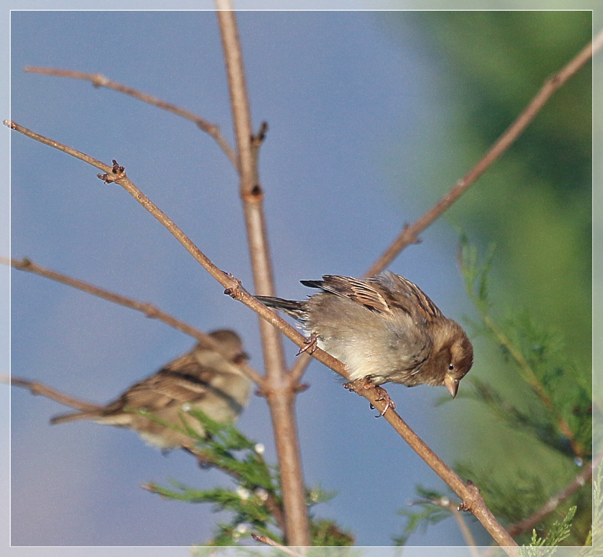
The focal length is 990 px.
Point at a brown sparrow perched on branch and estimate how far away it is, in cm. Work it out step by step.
Position in the image: (383, 330)
Opposite edges: (258, 296), (471, 363)
Size in pixels = √((471 − 258)² + (363 − 296)²) = 223 px
Actual size ≈ 13.5 cm
Depth = focal length × actual size ÷ size in pixels = 990 × 13.5 ÷ 223 = 59.9 cm
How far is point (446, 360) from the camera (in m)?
0.597
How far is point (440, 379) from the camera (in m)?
0.605
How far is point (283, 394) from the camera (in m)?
0.481
